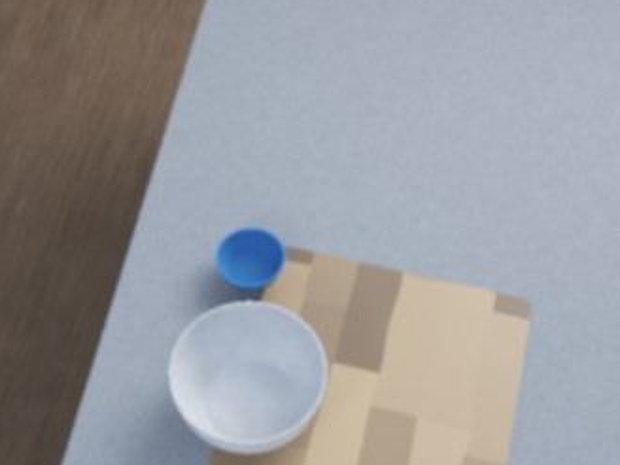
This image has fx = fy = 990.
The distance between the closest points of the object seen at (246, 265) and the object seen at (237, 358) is 0.05 m.
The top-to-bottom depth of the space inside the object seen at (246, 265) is 0.03 m.
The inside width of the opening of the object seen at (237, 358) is 0.14 m.
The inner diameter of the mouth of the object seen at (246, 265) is 0.07 m.
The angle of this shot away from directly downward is 34°.
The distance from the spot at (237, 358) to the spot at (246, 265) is 0.11 m.
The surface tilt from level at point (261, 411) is 0°.
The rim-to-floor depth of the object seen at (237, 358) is 0.07 m.
